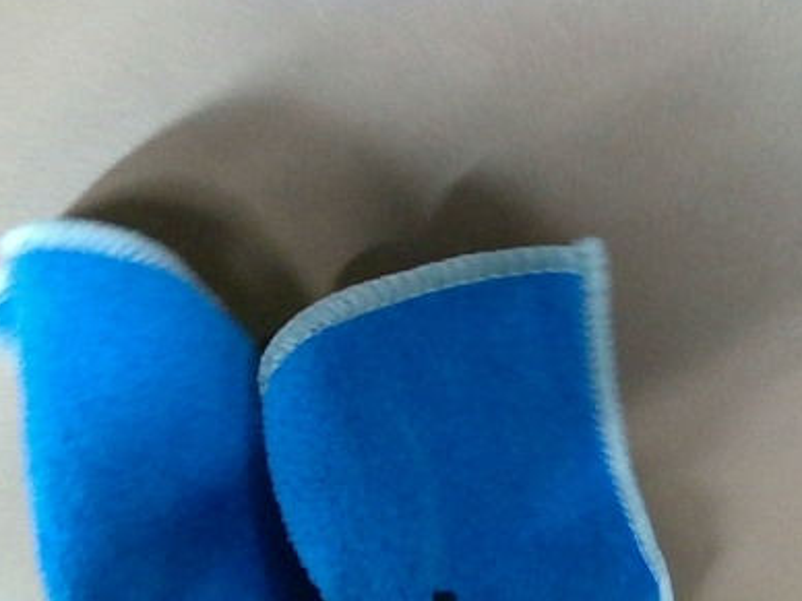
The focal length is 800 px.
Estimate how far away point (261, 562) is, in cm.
15.2
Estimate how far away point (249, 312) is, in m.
0.20
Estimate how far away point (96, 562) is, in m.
0.14
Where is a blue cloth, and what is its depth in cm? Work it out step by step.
Location: (443, 449)
Edges: (29, 478), (626, 457)
Span in the image = √((626 - 29)² + (478 - 457)²) = 597 px
Actual span ≈ 12.7 cm
Distance from the camera = focal length × actual span / span in the image = 800 × 12.7 / 597 = 17.0 cm
